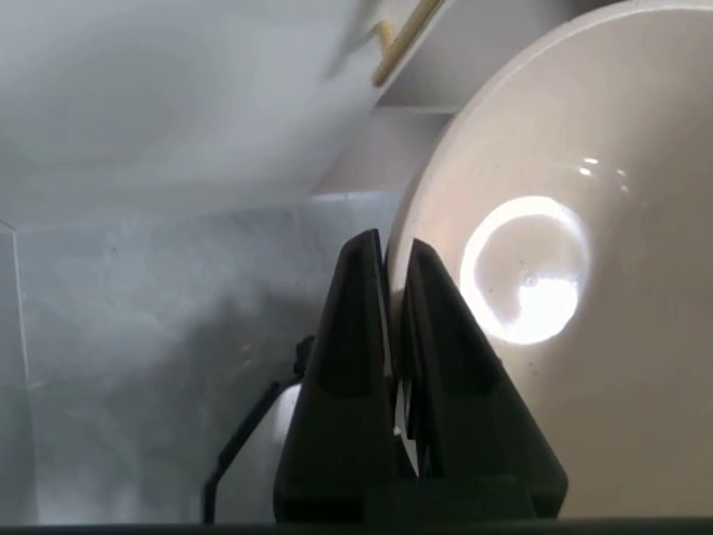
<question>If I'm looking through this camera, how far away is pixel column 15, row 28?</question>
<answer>around 25.6 centimeters</answer>
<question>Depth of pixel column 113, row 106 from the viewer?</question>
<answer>around 35.6 centimeters</answer>
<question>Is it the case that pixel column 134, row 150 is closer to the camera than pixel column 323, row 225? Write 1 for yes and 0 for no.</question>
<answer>1</answer>
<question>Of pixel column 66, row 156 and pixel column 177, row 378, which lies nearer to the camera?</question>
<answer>pixel column 66, row 156</answer>
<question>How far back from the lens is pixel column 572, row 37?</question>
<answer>around 10.8 centimeters</answer>
